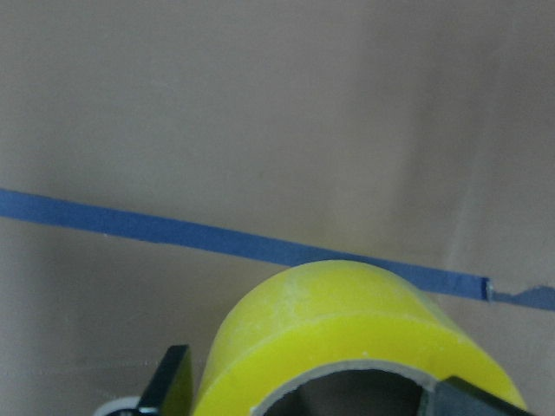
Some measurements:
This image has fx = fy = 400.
- Verify: the point at column 62, row 326 has smaller depth from the camera than the point at column 291, row 401.
- No
- If you stretched a string from the point at column 308, row 234 straight to the point at column 55, row 49, how long would it be?
- 11.3 centimeters
- Is the point at column 136, row 74 at less than 30 centimeters from the camera?
- Yes
- Checking: how far is the point at column 332, row 128 from my camera right now?
- 14.8 centimeters
- Could you estimate how far the point at column 55, row 49 is from the camera?
- 14.1 centimeters
